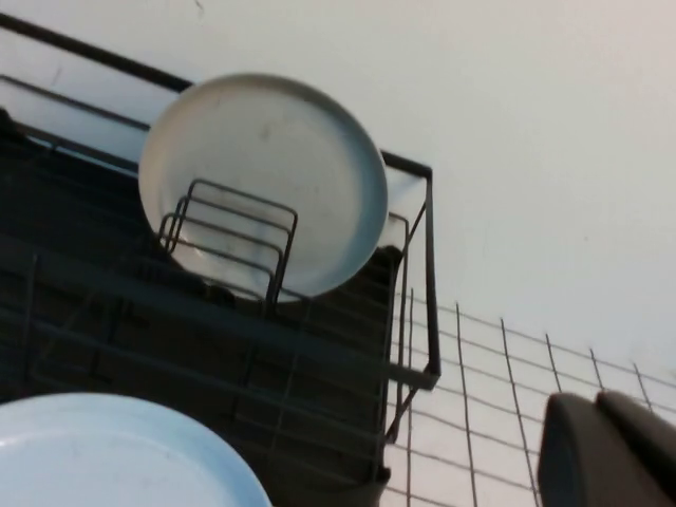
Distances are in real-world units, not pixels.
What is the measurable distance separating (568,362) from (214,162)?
388 millimetres

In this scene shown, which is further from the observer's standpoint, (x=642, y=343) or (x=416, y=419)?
(x=642, y=343)

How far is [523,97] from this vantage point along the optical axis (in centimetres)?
51.2

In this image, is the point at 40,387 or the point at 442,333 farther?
the point at 442,333

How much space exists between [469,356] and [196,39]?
14.14 inches

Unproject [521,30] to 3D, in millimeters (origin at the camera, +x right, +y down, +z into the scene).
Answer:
(144, -174, 485)

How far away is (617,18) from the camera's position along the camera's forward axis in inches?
18.65

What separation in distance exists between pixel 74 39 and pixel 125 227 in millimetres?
158

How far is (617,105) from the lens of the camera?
507mm

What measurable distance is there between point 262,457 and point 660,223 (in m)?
0.398

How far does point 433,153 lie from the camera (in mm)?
546

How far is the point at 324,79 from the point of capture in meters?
0.520

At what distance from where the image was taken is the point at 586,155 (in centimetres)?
53.3

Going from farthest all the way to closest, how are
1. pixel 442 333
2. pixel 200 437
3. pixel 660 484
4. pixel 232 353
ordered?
pixel 442 333 → pixel 232 353 → pixel 200 437 → pixel 660 484

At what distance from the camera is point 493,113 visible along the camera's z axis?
522 millimetres

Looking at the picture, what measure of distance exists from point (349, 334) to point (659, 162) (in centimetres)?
29.2

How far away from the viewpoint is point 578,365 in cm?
62.6

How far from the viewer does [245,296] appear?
511 millimetres

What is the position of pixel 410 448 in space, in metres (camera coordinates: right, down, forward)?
(0.059, 0.138, 0.469)

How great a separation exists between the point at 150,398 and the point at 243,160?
0.199 metres

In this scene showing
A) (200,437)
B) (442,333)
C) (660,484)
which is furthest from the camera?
(442,333)

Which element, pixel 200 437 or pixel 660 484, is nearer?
pixel 660 484

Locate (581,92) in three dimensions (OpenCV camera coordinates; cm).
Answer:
(19.8, -13.2, 50.5)
